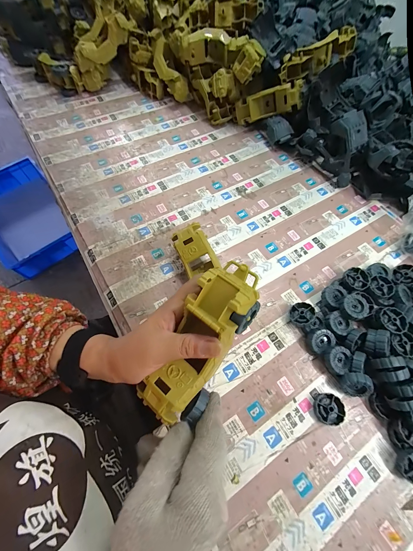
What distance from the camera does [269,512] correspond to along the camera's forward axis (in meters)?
0.282

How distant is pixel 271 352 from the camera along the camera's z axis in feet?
1.180

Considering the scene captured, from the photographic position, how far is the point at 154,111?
65.1 cm

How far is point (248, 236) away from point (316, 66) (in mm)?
440

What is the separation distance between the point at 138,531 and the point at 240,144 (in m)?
0.675

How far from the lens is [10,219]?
1339 mm

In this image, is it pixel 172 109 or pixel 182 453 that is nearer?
pixel 182 453

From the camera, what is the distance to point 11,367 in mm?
250

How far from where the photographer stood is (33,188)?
4.712 feet

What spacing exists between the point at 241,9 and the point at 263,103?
210 millimetres

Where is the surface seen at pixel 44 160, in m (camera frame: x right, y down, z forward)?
(-0.375, -0.264, 0.544)

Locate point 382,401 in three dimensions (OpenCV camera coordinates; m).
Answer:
(0.243, 0.174, 0.326)

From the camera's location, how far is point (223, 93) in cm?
56.8

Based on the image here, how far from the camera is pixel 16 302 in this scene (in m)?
0.281

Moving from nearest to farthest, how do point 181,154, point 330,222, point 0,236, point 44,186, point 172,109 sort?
point 330,222
point 181,154
point 172,109
point 0,236
point 44,186

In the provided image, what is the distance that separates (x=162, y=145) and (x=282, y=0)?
0.519 meters

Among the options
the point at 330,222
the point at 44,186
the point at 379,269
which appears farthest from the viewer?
the point at 44,186

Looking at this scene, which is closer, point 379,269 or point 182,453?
point 182,453

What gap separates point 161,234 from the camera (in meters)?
0.453

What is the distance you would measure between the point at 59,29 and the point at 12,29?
127mm

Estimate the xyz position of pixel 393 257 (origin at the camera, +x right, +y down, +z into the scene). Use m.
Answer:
(0.351, -0.033, 0.442)

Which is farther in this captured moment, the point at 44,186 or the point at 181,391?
the point at 44,186

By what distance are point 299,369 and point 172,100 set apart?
0.756 meters
